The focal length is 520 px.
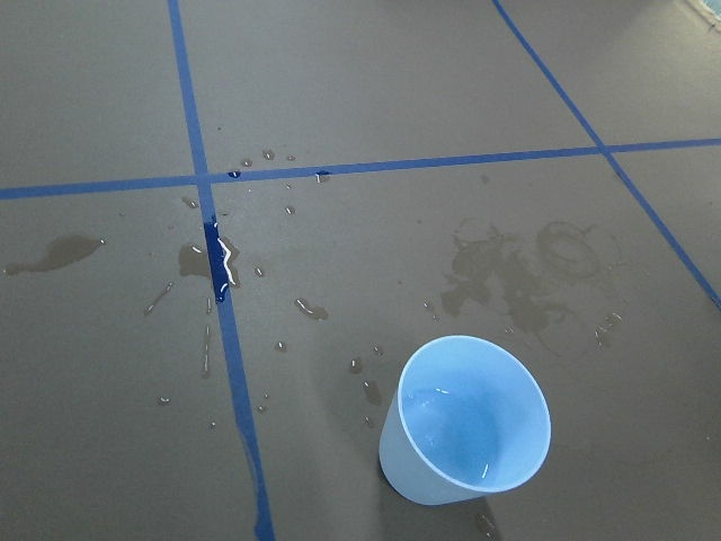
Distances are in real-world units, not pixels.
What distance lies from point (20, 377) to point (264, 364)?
0.447ft

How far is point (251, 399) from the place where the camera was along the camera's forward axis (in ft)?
1.028

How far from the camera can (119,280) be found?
34.1 cm

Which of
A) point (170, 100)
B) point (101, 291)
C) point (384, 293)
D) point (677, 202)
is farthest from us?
point (677, 202)

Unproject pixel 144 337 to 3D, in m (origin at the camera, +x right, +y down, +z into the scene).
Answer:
(-0.134, 0.043, 0.322)

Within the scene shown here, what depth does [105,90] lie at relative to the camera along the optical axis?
43.8 cm

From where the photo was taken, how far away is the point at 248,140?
1.438 ft

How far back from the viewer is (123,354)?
12.33 inches

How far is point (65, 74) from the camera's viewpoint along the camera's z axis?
43.8 centimetres

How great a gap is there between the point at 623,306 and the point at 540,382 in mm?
115

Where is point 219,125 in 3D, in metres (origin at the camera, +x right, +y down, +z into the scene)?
(-0.120, -0.121, 0.441)

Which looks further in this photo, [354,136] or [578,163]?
[578,163]

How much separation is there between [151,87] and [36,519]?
1.125ft

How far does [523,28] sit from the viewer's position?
643 millimetres

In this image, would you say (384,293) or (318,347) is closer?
(318,347)

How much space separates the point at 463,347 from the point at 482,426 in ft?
0.191

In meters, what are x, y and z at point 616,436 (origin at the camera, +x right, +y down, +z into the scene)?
(0.172, 0.113, 0.349)

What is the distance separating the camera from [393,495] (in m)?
0.299

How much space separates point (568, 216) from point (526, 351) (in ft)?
0.507

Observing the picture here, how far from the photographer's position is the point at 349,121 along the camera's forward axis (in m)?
0.478

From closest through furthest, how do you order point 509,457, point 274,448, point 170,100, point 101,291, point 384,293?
1. point 509,457
2. point 274,448
3. point 101,291
4. point 384,293
5. point 170,100

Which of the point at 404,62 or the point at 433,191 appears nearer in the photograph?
the point at 433,191

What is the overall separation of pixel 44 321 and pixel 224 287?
10.8 centimetres
